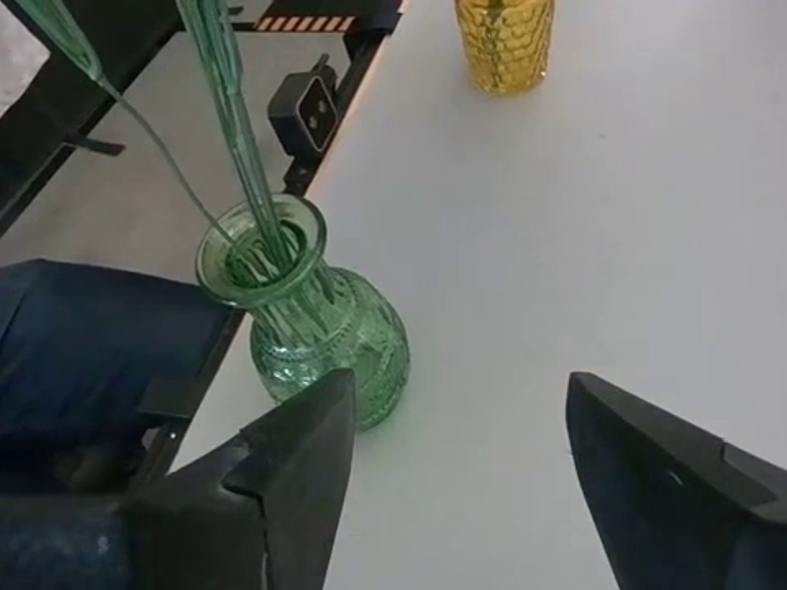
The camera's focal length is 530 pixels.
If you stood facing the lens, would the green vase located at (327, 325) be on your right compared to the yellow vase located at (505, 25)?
yes
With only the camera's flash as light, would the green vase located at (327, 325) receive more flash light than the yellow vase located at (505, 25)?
yes
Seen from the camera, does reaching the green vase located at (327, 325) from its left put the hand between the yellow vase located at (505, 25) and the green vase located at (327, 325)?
no
